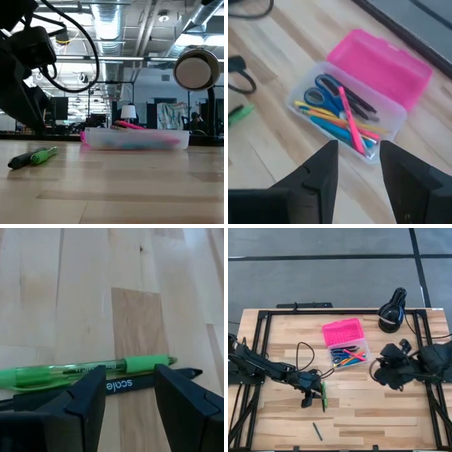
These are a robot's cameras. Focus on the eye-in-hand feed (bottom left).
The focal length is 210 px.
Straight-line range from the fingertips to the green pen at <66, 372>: 48mm.
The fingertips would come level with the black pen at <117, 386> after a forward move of 24mm.
